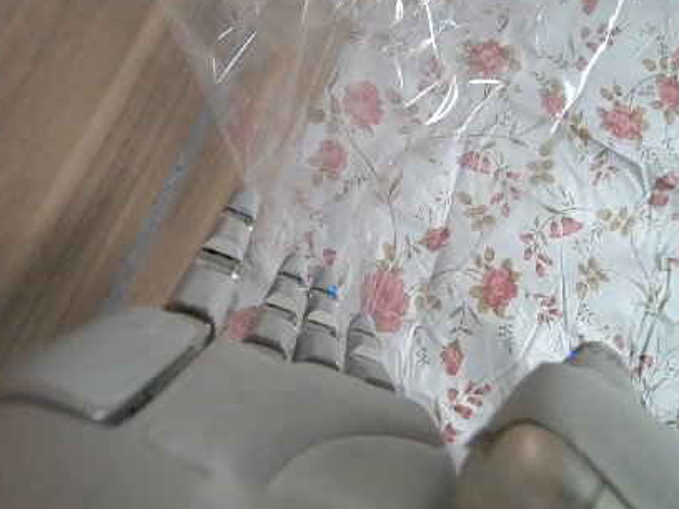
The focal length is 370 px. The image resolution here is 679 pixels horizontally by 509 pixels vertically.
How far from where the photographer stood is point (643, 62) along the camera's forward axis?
61.4 cm

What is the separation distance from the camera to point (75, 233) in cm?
18.4

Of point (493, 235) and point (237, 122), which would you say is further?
point (493, 235)

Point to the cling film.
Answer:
[300, 49]

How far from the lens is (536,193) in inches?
23.25

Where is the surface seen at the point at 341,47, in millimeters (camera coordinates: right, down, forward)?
(6, -282, 567)

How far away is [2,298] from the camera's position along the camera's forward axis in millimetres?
158

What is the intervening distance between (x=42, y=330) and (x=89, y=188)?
69 millimetres

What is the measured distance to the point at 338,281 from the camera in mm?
544

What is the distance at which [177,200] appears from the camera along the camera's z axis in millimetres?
267

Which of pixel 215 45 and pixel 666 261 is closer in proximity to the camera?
pixel 215 45

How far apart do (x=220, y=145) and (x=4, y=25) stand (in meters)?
0.178

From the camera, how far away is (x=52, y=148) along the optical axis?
154 millimetres

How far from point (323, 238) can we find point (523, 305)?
1.049 feet

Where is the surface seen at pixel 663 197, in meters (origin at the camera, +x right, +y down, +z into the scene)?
(0.539, -0.088, 0.597)

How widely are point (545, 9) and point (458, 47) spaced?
0.545ft

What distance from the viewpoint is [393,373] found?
525 millimetres

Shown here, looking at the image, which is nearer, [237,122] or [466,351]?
[237,122]
